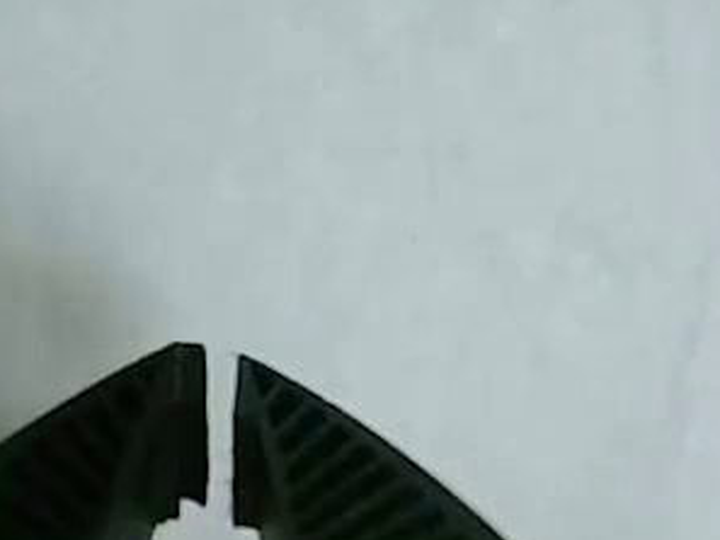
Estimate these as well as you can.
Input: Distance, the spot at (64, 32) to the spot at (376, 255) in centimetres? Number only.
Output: 5.5
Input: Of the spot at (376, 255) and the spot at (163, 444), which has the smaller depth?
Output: spot at (163, 444)
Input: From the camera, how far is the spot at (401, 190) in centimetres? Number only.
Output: 16.3
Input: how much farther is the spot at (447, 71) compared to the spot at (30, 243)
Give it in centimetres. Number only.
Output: 2.4
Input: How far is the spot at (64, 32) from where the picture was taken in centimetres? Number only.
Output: 14.9
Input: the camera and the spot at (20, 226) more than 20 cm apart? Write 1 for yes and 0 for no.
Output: 0
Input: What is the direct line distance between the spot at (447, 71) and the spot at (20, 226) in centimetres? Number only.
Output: 6.8
